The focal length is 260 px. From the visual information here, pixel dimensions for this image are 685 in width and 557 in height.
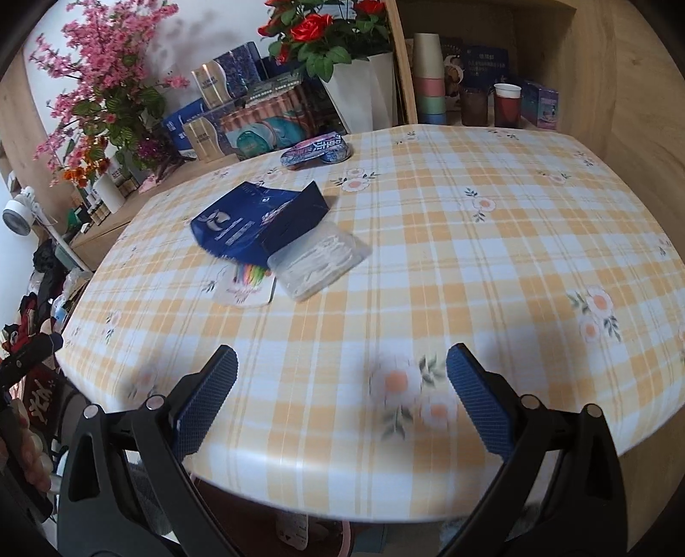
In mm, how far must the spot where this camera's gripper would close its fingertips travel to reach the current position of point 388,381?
72

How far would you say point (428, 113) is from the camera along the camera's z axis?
472 mm

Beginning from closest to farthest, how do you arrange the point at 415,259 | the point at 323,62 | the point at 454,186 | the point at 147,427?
the point at 147,427 < the point at 415,259 < the point at 454,186 < the point at 323,62

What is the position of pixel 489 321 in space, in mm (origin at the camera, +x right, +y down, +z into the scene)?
(118, 38, 188)

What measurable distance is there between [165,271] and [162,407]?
36.2 centimetres

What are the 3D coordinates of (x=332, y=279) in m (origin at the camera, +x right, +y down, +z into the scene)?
(-0.010, 0.005, 0.254)

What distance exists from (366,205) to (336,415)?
243 mm

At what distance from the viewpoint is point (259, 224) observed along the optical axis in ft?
1.02

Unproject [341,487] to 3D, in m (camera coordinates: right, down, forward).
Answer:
(-0.002, 0.144, 0.137)

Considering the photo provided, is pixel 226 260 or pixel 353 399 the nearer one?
pixel 353 399

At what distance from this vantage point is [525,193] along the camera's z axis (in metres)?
0.28

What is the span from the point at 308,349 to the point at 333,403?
5.2 centimetres

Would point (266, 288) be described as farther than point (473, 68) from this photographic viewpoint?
No

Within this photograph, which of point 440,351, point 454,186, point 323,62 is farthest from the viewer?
point 323,62

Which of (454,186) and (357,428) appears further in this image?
(454,186)

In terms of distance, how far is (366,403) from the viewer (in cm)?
17.3

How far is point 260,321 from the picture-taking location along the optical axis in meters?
0.24

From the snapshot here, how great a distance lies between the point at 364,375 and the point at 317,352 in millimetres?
44

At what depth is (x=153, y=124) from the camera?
77.5 centimetres

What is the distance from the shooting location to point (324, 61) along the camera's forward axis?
346mm

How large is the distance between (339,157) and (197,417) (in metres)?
0.42

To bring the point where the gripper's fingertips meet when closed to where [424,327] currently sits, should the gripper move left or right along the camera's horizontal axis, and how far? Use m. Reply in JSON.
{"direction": "right", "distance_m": 0.063}

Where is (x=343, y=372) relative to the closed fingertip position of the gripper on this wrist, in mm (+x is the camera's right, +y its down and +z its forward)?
(-1, 38, 63)

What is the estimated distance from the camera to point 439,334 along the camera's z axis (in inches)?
7.62

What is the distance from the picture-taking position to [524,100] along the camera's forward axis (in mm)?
468

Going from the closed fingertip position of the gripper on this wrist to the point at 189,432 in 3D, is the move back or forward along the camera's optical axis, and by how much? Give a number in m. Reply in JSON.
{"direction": "back", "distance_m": 0.067}

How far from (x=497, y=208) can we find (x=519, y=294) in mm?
124
